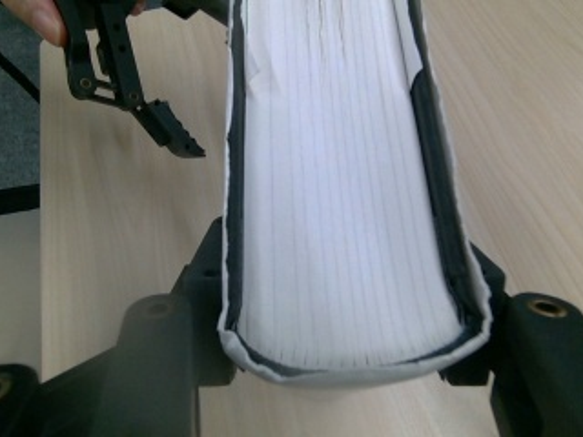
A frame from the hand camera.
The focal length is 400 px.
What is the distance between the camera and the spot at pixel [487, 368] (centimetres)?
7.8 cm
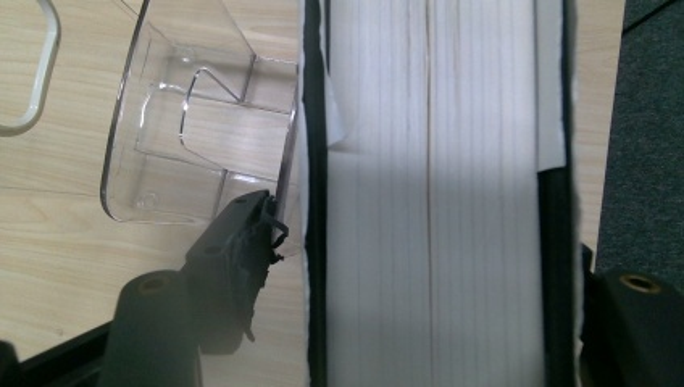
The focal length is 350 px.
What is the distance between the camera and the spot at pixel [479, 144] (centimetres)?
6.5 cm
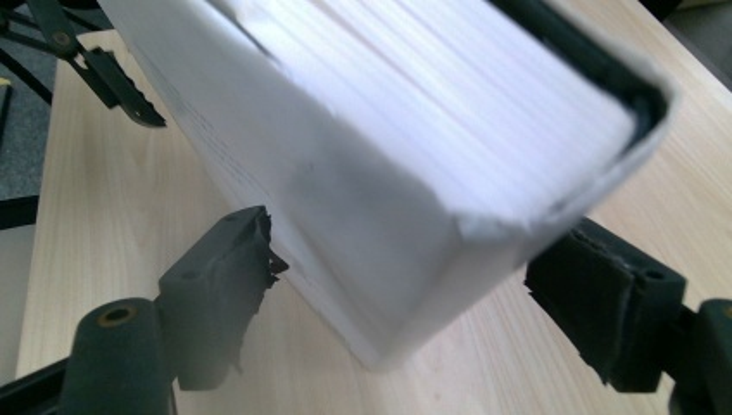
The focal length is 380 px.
What is the distance between the camera and the spot at pixel [639, 42] (centimetres)?
38.2 cm
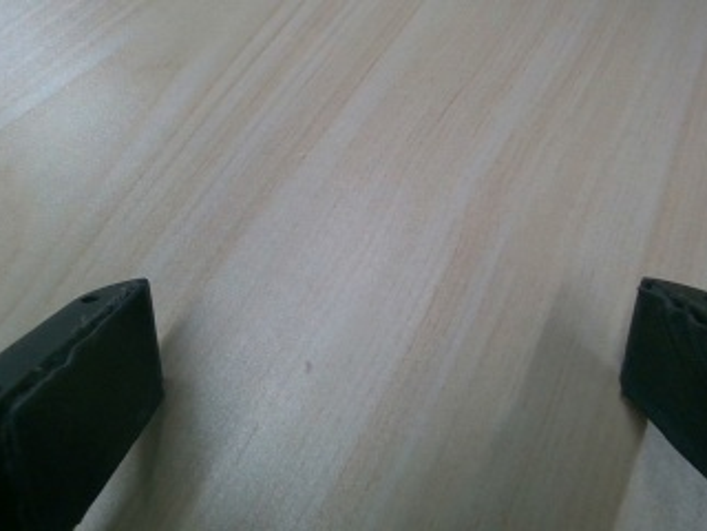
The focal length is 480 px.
What is the distance between the camera and the spot at pixel [564, 215] (centimetres)?
11.7 cm
